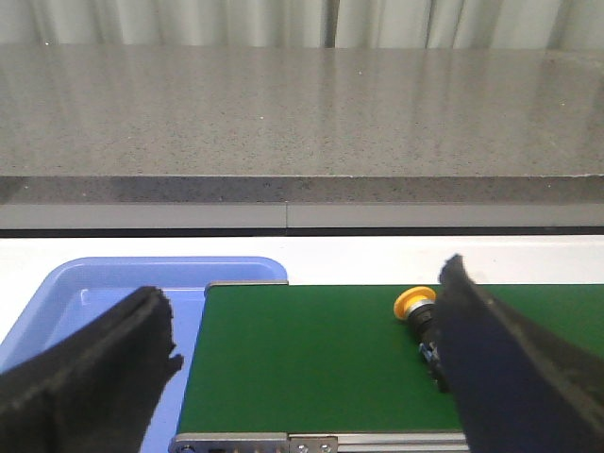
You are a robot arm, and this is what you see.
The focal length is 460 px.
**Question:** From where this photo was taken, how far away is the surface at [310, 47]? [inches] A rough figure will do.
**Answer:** 44

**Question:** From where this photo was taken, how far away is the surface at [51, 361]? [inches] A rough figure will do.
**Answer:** 3

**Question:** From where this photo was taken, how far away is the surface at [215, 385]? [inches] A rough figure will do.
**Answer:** 14

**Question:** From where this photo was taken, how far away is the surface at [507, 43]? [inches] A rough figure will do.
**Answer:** 45

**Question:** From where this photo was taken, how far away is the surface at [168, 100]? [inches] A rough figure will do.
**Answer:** 31

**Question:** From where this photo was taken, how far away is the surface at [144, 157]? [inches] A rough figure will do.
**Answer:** 24

